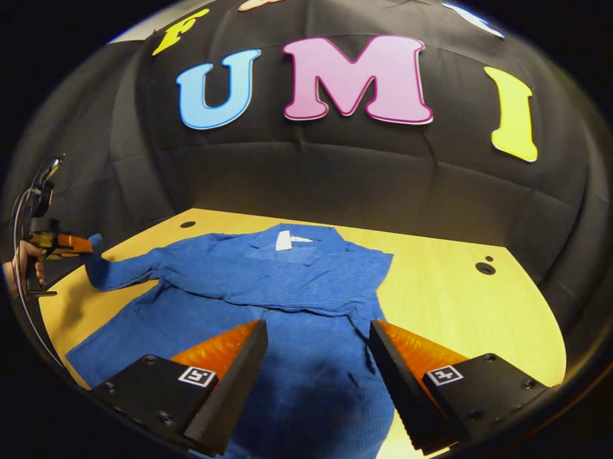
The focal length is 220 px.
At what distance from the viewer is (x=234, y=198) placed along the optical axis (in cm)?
67.7

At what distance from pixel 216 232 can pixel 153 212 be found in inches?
18.54

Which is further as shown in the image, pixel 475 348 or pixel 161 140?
pixel 161 140

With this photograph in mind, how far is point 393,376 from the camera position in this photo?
0.078 metres

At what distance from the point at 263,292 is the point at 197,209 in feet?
2.016

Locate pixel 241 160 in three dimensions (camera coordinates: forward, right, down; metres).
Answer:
(0.587, -0.196, -0.236)

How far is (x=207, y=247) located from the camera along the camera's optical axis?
45.9cm

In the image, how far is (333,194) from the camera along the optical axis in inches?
21.86

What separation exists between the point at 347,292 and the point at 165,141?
2.761 ft

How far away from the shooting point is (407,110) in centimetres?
36.1

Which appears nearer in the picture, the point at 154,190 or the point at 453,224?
the point at 453,224

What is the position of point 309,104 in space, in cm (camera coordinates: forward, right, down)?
(43.5, 0.5, -34.3)

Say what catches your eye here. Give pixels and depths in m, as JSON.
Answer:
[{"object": "wooden table", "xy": [458, 304], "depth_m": 0.260}, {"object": "blue buttoned garment", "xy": [285, 284], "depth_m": 0.343}]

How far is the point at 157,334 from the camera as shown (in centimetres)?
20.7

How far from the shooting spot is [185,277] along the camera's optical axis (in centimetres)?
34.4

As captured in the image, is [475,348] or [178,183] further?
[178,183]

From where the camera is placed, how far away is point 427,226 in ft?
1.661

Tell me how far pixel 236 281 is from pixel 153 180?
2.264 ft
